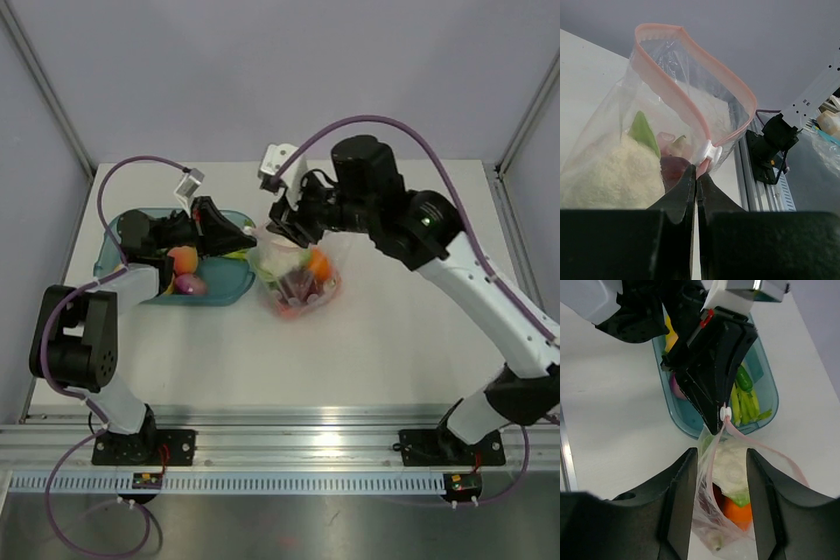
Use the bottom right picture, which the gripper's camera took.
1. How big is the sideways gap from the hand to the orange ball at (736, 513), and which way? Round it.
Right by 2 cm
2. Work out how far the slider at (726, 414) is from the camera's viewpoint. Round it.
Approx. 26 cm
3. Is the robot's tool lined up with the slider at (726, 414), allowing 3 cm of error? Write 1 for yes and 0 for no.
0
